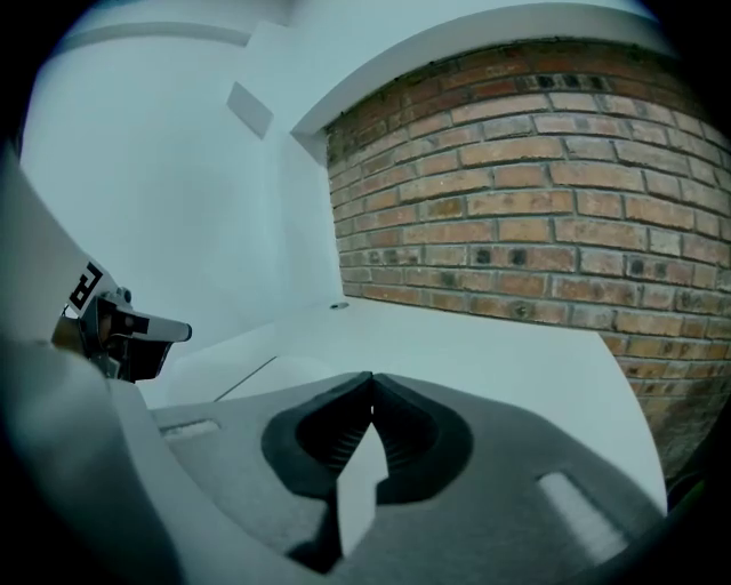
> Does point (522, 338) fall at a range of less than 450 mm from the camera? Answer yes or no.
Yes
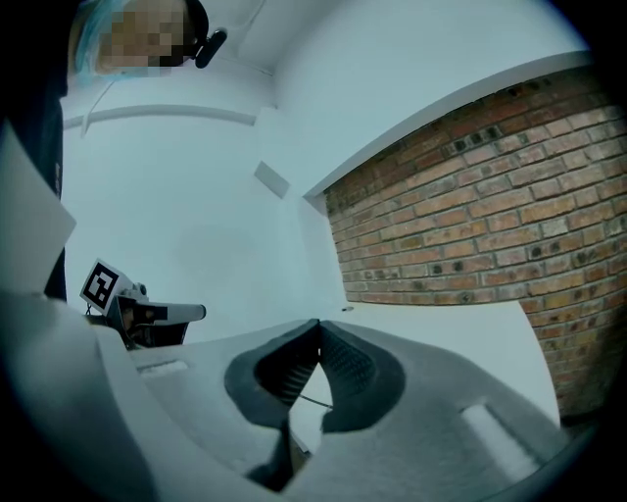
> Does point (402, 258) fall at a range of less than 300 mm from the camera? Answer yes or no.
No
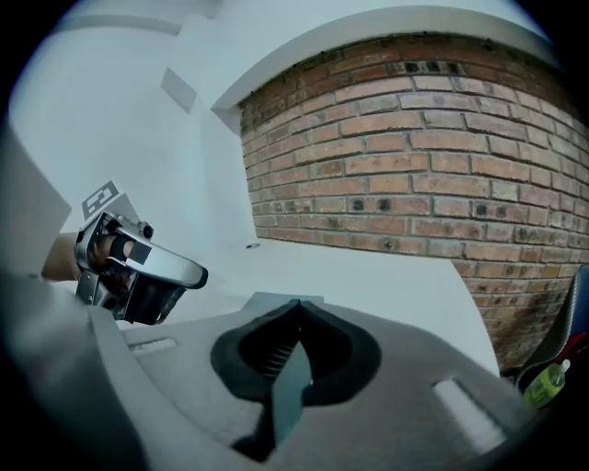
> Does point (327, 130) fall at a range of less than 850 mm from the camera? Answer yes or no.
Yes
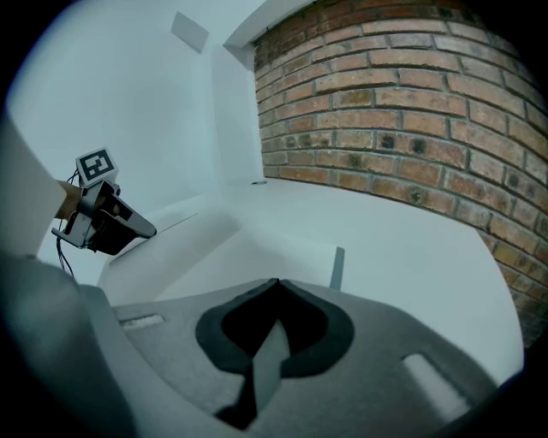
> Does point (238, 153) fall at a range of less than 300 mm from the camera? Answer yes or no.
No
